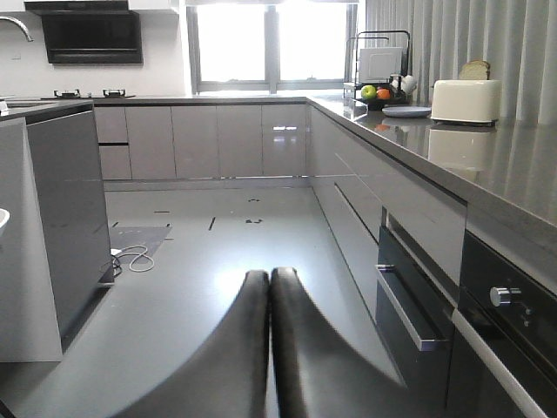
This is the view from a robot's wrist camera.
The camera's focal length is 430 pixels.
A horizontal scan of the image sees the apple before the toaster. At which edge, left or right, does the scan finish?
Answer:
right
After swapping the toaster with the apple, is the apple on the right or left side of the toaster, as seen by the camera?
Answer:
right
When painting this scene from back to front, would the apple be painted before the toaster?
Answer:
yes
